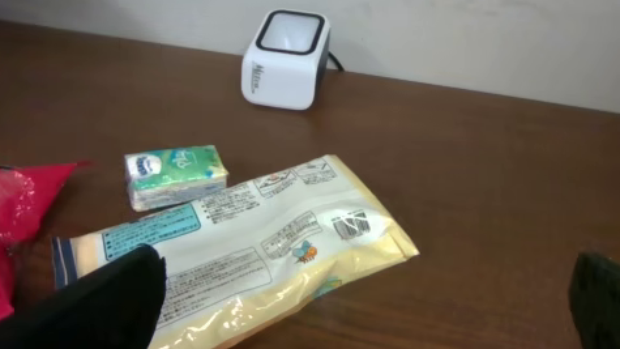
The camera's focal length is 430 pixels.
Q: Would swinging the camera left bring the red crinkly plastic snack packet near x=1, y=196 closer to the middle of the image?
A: yes
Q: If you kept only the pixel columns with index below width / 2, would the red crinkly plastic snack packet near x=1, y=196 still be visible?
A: yes
